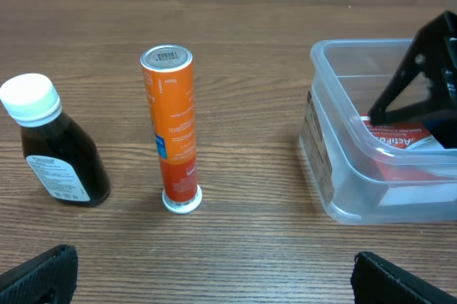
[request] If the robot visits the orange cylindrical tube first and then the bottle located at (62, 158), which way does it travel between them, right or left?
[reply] left
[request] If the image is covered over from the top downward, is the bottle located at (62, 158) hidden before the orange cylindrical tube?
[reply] no
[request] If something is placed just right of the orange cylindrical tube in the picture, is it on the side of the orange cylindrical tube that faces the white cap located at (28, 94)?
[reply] no
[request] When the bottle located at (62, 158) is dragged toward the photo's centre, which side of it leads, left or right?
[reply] right
